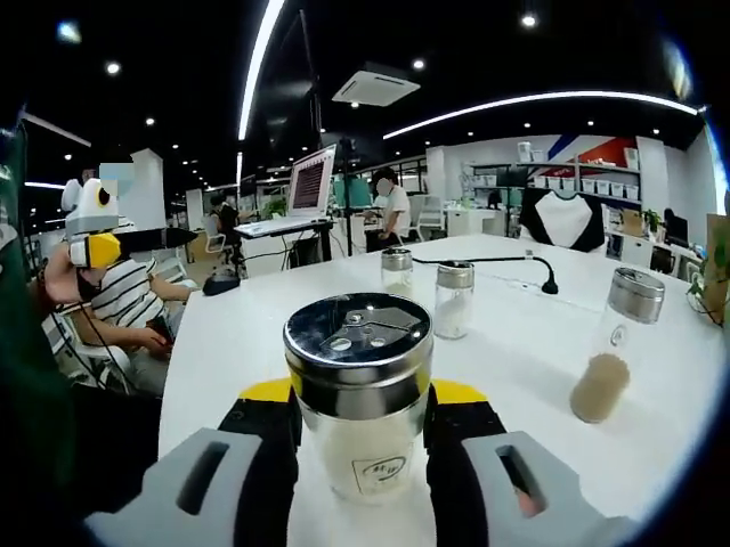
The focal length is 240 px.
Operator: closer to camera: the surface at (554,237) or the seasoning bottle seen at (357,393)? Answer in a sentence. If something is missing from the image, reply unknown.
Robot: I'd say the seasoning bottle seen at (357,393).
